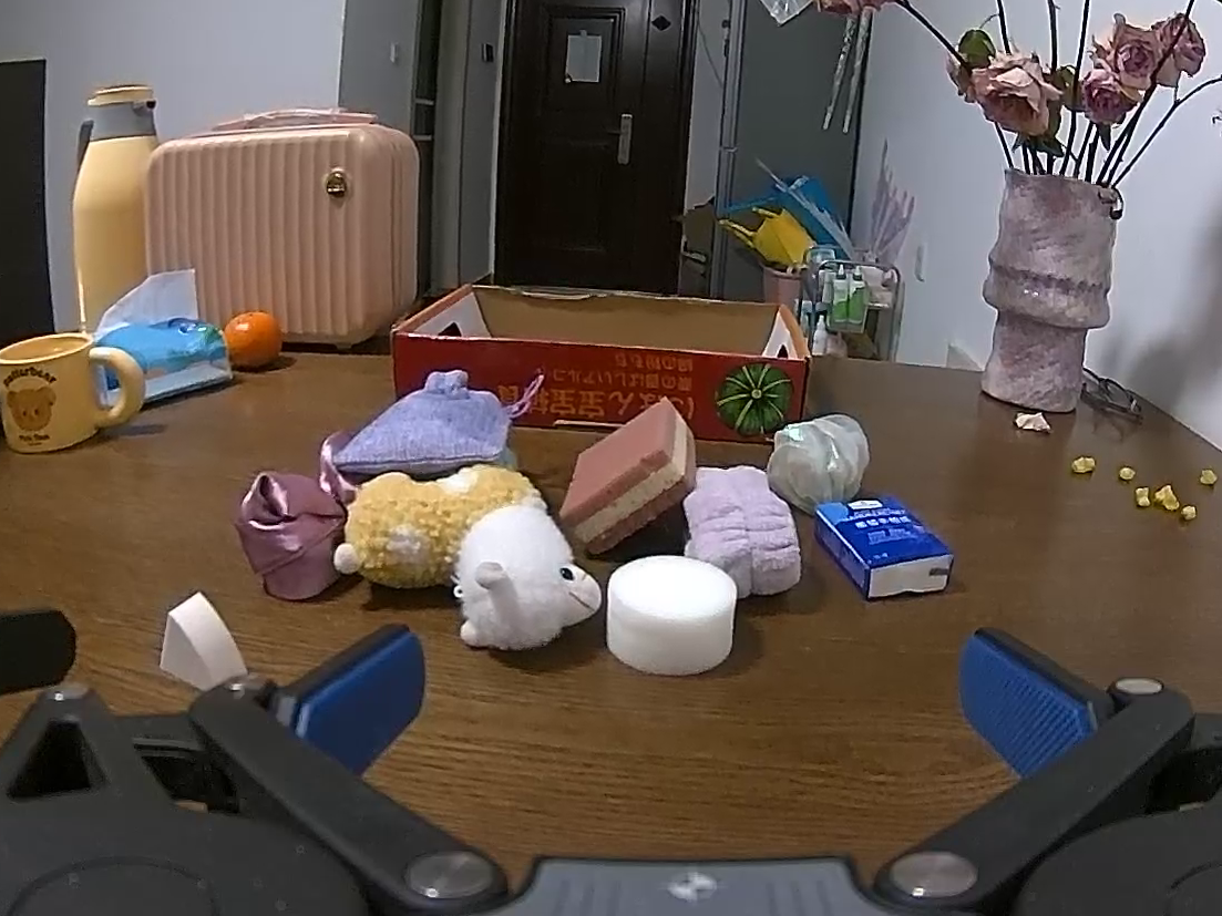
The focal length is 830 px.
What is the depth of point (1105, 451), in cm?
68.4
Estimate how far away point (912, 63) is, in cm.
223.8
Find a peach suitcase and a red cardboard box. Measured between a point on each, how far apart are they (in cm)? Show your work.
Peach suitcase: pixel (289, 212), depth ~ 74.6 cm
Red cardboard box: pixel (732, 367), depth ~ 61.4 cm
Offset across the image ~ 47.5 cm
Depth offset = 74.6 - 61.4 = 13.2 cm
Distance = sqrt(offset across the image**2 + depth offset**2) = sqrt(47.5**2 + 13.2**2) = 49.3 cm
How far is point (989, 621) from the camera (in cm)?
41.2
